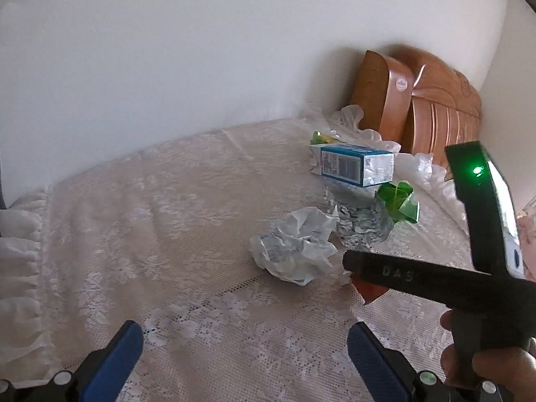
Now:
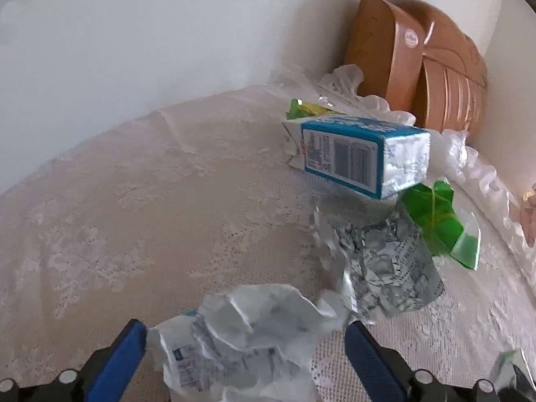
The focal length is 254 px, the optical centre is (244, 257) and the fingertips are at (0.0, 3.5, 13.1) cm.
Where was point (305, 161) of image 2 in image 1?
[321, 169]
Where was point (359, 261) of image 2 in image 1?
[353, 221]
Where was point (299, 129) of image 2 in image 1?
[319, 150]
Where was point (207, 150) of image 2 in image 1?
[260, 159]
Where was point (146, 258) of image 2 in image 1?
[234, 210]
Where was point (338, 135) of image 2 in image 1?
[340, 154]
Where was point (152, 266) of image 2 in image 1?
[239, 214]
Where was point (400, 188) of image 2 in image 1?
[375, 183]
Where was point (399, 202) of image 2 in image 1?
[376, 194]
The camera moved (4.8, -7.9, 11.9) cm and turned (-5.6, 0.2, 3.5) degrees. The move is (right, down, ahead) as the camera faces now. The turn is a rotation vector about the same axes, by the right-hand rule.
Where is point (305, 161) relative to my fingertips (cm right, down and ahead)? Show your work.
Match in image 1: (321, 169)
Lens distortion: too large to triangulate
Depth by eye: about 18.6 cm
Right of the camera: about 4.8 cm
Down from the camera: about -7.6 cm
Offset = (right, down, depth) - fingertips = (4.8, -7.6, 18.6) - (0.0, 3.5, 13.1) = (4.8, -11.1, 5.5) cm
Between the fingers? no
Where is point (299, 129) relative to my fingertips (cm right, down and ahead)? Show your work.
Match in image 1: (319, 150)
Lens distortion: too large to triangulate
Depth by eye: about 17.4 cm
Right of the camera: about 4.2 cm
Down from the camera: about -9.8 cm
Offset = (right, down, depth) - fingertips = (4.2, -9.8, 17.4) - (0.0, 3.5, 13.1) = (4.2, -13.3, 4.3) cm
Between the fingers? no
